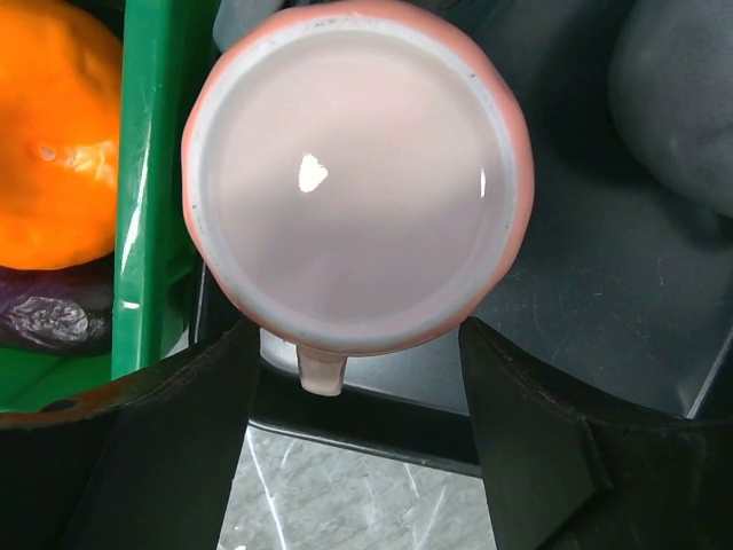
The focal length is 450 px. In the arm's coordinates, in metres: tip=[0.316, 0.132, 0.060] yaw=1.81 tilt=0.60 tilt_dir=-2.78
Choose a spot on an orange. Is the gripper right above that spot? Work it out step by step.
Orange: at (60, 56)
Where the gripper would land: (359, 328)
Offset right in the image: about -0.080 m
Offset up in the image: about 0.082 m
Image right, in the arm's axes = (cos(yaw), sin(yaw)) = (cos(1.81), sin(1.81)) = (-0.237, 0.972)
Image up, in the arm's axes = (-sin(yaw), cos(yaw)) = (-0.972, -0.237)
Move = offset right * image right + offset up * image up = -0.080 * (-0.237, 0.972) + 0.082 * (-0.972, -0.237) = (-0.061, -0.097) m
Goal = tip + move = (0.316, 0.132) + (-0.061, -0.097) = (0.255, 0.035) m
Length of the move = sqrt((-0.061)^2 + (-0.097)^2) = 0.115 m
Lined up (within 0.02 m)? 0.115 >= 0.02, so no
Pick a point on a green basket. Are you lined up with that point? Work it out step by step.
Green basket: at (168, 45)
Where the gripper would land: (359, 328)
Offset right in the image: about -0.047 m
Offset up in the image: about 0.085 m
Image right, in the arm's axes = (cos(yaw), sin(yaw)) = (cos(1.81), sin(1.81)) = (-0.237, 0.972)
Image up, in the arm's axes = (-sin(yaw), cos(yaw)) = (-0.972, -0.237)
Move = offset right * image right + offset up * image up = -0.047 * (-0.237, 0.972) + 0.085 * (-0.972, -0.237) = (-0.071, -0.066) m
Goal = tip + move = (0.316, 0.132) + (-0.071, -0.066) = (0.245, 0.066) m
Length of the move = sqrt((-0.071)^2 + (-0.066)^2) = 0.097 m
Lined up (within 0.02 m)? 0.097 >= 0.02, so no
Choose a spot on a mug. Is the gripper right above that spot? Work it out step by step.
Mug: at (357, 151)
Where the gripper would land: (359, 328)
Offset right in the image: about 0.006 m
Offset up in the image: about 0.057 m
Image right, in the arm's axes = (cos(yaw), sin(yaw)) = (cos(1.81), sin(1.81)) = (-0.237, 0.972)
Image up, in the arm's axes = (-sin(yaw), cos(yaw)) = (-0.972, -0.237)
Move = offset right * image right + offset up * image up = 0.006 * (-0.237, 0.972) + 0.057 * (-0.972, -0.237) = (-0.057, -0.008) m
Goal = tip + move = (0.316, 0.132) + (-0.057, -0.008) = (0.259, 0.124) m
Length of the move = sqrt((-0.057)^2 + (-0.008)^2) = 0.058 m
Lined up (within 0.02 m)? 0.058 >= 0.02, so no
